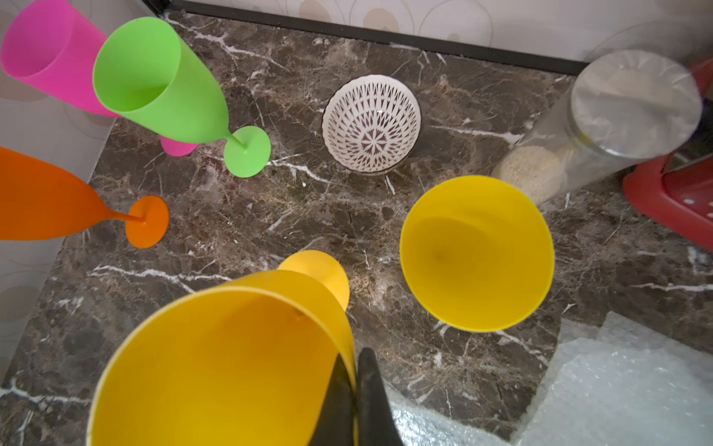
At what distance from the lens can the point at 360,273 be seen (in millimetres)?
315

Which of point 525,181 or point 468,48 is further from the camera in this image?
point 468,48

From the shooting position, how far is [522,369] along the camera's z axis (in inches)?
10.70

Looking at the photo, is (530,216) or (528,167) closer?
(530,216)

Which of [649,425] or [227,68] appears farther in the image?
[227,68]

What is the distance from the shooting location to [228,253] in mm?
347

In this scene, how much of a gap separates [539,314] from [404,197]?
7.62 inches

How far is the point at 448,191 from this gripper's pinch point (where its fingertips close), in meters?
0.110

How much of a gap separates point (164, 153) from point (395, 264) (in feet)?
1.275

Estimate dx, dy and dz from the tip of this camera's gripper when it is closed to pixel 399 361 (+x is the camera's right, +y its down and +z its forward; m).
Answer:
(0.052, 0.101, 0.196)

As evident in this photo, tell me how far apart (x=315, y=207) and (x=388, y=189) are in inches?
3.97

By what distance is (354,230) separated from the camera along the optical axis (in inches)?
12.80

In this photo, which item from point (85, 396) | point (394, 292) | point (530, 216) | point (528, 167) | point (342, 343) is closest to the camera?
point (342, 343)

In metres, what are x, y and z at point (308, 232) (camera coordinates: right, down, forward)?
(-0.062, 0.014, 0.334)

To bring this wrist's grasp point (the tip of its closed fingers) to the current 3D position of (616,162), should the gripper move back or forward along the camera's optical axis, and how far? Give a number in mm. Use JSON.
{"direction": "forward", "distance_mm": 65}

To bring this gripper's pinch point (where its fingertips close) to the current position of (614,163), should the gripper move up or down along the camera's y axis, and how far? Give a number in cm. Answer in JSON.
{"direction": "up", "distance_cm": 8.6}

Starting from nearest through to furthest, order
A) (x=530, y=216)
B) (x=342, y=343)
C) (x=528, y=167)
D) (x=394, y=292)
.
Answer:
(x=342, y=343), (x=530, y=216), (x=528, y=167), (x=394, y=292)

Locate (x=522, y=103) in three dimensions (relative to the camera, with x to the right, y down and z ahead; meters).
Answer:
(0.215, -0.141, 0.319)

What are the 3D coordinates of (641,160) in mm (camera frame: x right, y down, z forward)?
(176, -35, 153)

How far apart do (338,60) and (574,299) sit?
1.360ft

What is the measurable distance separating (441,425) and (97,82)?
451 mm

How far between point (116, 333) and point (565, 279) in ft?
1.922

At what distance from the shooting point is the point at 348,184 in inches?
13.26

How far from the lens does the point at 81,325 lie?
36.4cm

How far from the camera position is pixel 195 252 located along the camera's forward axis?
0.355 meters

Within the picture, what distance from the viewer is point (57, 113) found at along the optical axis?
401mm

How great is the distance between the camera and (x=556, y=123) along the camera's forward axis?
0.184 metres
